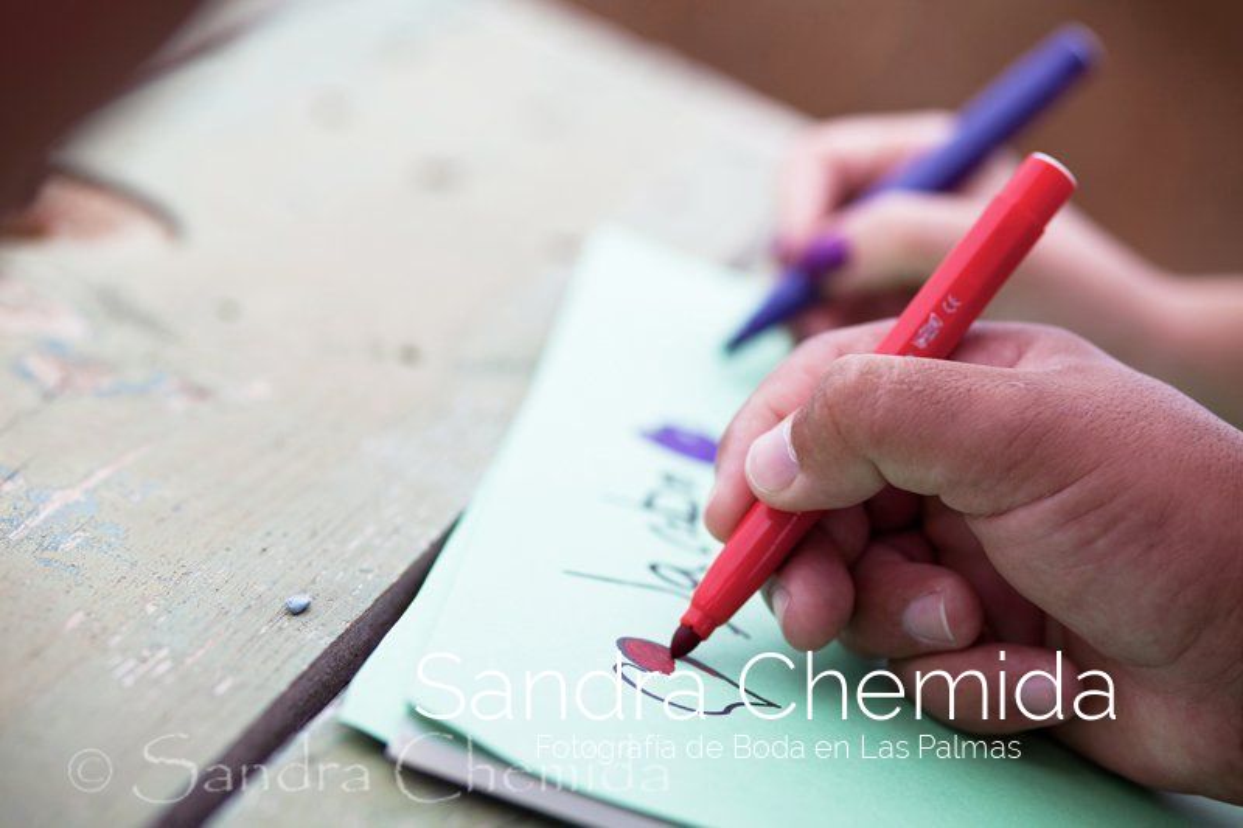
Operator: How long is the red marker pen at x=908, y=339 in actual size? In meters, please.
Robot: 0.125 meters.
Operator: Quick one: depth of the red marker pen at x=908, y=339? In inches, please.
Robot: 14.4 inches.
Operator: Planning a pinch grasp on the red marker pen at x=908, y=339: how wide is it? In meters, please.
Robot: 0.012 meters.
